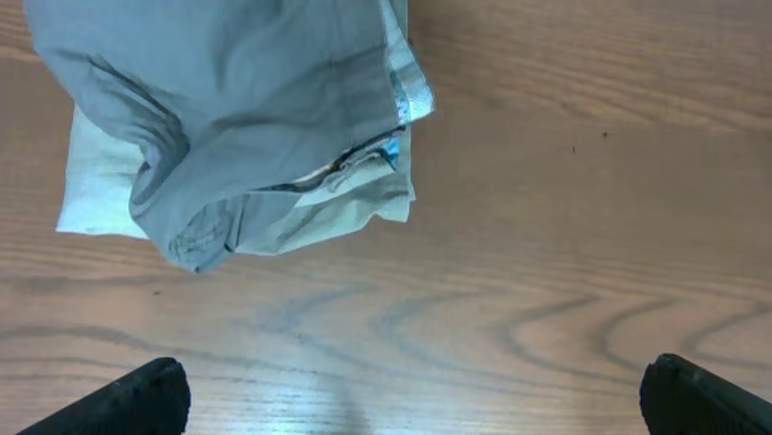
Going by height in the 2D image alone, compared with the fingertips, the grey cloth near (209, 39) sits higher.
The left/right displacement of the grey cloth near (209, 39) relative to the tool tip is 0.166 m left.
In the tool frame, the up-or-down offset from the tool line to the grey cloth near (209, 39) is 0.025 m up.
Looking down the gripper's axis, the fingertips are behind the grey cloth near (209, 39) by 0.335 m.
